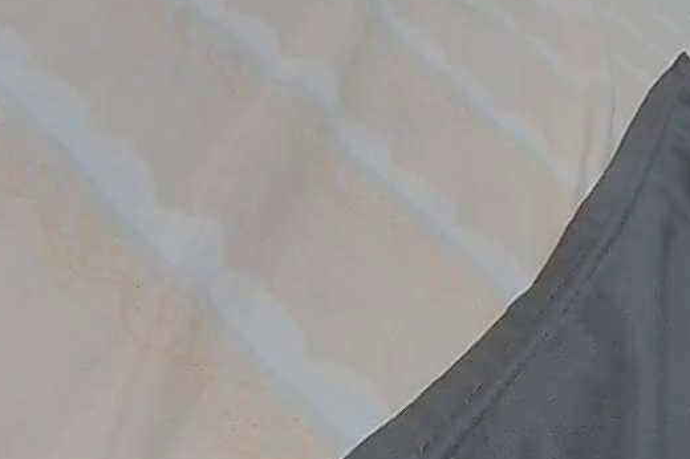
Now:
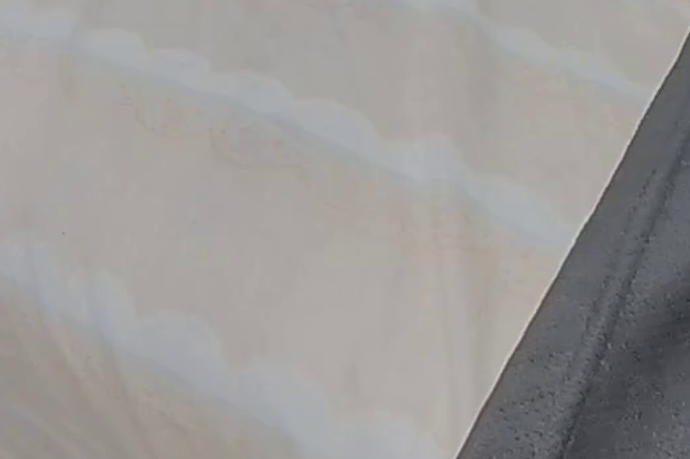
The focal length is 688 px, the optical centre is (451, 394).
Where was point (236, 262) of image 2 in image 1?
out of view
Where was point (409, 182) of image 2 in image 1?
[156, 259]
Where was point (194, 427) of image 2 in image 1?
out of view
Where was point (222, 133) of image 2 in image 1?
out of view
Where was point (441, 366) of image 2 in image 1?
out of view
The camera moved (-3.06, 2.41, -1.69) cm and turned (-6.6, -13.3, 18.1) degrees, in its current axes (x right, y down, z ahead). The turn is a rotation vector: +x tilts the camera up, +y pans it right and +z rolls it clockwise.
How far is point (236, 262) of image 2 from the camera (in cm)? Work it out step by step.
In image 1: out of view, so can't triangulate
Depth by eye ≈ 16.3 cm
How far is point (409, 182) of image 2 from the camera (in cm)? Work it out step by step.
In image 1: (156, 259)
Lens distortion: too large to triangulate
Depth by eye ≈ 17.6 cm
